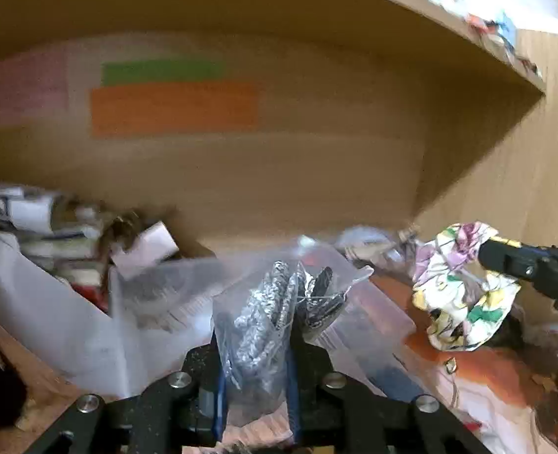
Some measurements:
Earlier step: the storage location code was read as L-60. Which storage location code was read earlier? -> L-60
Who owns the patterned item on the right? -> I can't tell from the photo who owns it.
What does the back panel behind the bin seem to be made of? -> Wood, or a wood-like board
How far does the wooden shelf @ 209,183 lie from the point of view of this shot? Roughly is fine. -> About 38 cm.
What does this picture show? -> A black gripper in the foreground holds something in clear plastic near a translucent bin, while another black tool at the right is beside a crumpled floral cloth item, with a wooden shelf and clutter around them.
